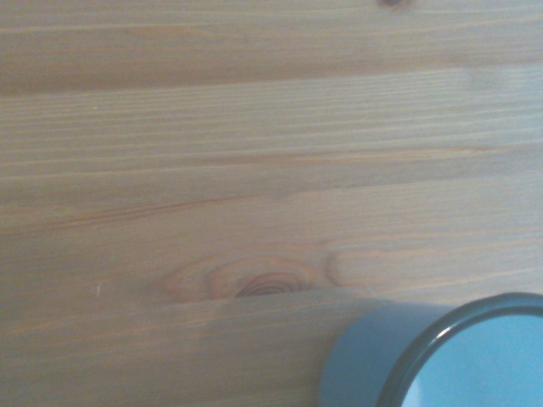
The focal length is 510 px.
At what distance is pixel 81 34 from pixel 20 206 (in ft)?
0.302

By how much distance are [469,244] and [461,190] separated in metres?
0.027

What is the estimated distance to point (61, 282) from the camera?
0.222 meters

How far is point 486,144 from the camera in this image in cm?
26.0

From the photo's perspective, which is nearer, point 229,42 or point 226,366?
point 226,366

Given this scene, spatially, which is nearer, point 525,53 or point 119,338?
point 119,338

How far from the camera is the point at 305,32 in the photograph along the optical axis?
27.0cm

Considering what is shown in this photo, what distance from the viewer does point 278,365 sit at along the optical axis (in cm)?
22.0

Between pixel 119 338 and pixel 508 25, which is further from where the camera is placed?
pixel 508 25

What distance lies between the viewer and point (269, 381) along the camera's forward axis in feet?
0.715

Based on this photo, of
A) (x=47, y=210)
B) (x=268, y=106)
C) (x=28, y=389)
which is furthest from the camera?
(x=268, y=106)

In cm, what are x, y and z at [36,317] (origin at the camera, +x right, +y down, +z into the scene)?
(-9.7, 4.5, 21.7)

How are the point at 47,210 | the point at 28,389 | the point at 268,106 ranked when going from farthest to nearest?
1. the point at 268,106
2. the point at 47,210
3. the point at 28,389

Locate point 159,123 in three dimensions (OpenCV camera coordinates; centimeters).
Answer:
(-5.3, -4.2, 24.8)

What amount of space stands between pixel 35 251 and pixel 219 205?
8.2 cm

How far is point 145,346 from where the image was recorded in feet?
0.714

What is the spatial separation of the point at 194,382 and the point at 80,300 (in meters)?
0.060

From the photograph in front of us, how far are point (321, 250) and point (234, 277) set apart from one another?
4.2cm

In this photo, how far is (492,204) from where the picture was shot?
251 millimetres

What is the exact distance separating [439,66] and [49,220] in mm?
207

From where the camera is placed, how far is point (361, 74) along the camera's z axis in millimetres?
266

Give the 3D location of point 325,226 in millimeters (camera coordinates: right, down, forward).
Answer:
(26, 8, 240)

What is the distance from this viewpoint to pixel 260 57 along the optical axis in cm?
26.4
